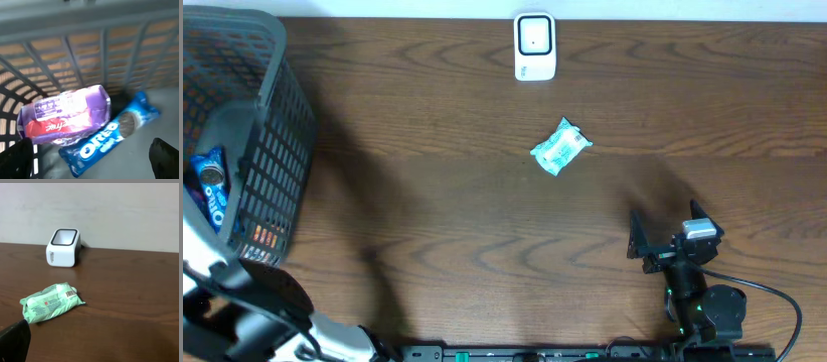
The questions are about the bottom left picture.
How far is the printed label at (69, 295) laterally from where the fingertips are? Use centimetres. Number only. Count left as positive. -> 7.9
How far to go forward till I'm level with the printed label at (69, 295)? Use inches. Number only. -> 8.3
